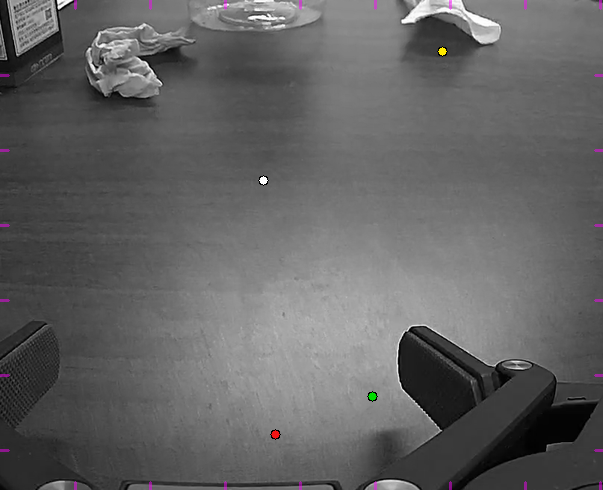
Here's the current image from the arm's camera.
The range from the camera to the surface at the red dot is 6 inches.
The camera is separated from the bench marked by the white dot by 10 inches.
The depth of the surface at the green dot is 7 inches.
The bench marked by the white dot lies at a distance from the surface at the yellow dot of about 9 inches.
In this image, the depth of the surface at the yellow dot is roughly 17 inches.
